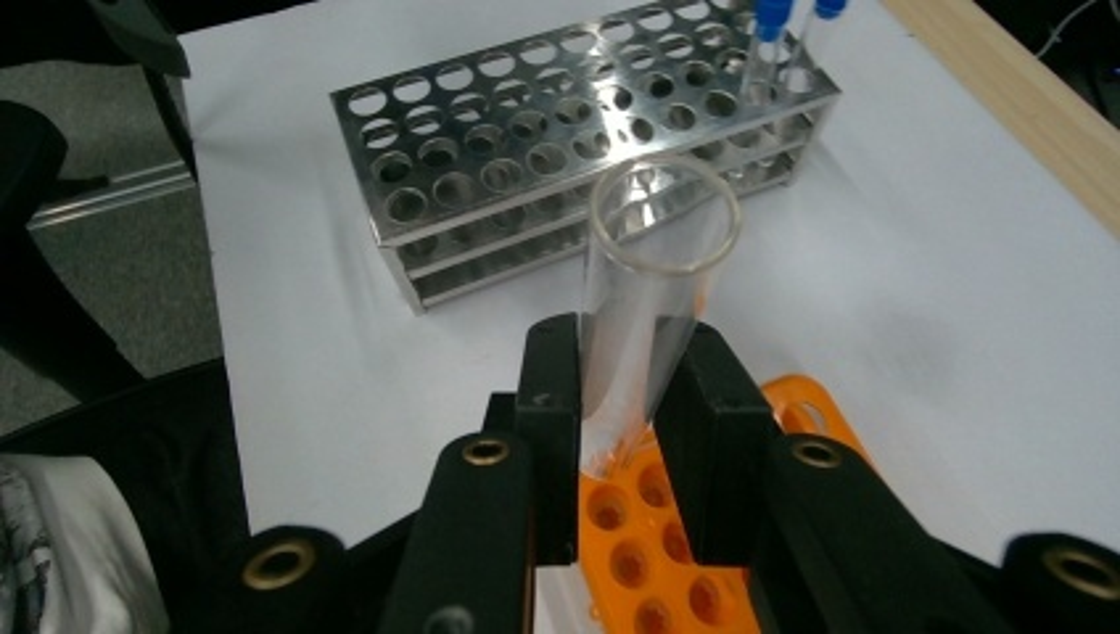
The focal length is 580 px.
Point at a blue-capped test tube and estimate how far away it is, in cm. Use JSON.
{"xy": [799, 75], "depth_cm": 29.6}
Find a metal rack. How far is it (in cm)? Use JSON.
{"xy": [484, 136], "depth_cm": 28.5}
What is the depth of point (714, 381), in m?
0.079
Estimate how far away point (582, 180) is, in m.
0.273
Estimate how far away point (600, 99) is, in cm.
29.1
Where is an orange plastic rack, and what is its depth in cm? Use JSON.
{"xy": [659, 595], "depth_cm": 21.2}
